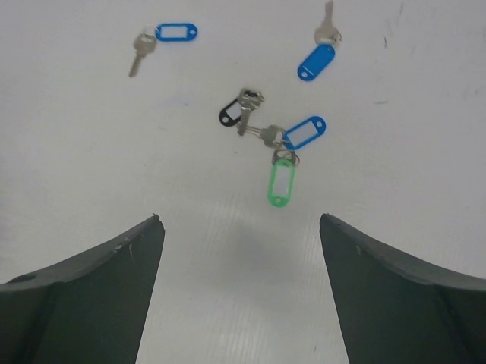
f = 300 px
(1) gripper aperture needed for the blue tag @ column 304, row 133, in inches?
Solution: 0.9 inches
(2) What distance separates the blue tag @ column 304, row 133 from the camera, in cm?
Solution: 30.7 centimeters
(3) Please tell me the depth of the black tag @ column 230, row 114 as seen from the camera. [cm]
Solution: 31.7 centimeters
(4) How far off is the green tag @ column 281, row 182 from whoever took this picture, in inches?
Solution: 12.0 inches
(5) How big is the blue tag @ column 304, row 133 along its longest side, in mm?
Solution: 49 millimeters
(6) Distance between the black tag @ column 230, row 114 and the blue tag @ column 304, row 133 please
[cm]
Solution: 8.0 centimeters
